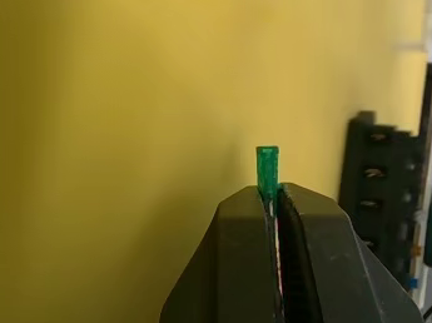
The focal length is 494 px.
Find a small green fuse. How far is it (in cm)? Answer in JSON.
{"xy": [268, 169], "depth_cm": 9.3}
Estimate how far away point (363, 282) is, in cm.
6.4
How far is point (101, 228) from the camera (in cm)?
7.8
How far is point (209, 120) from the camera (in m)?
0.10
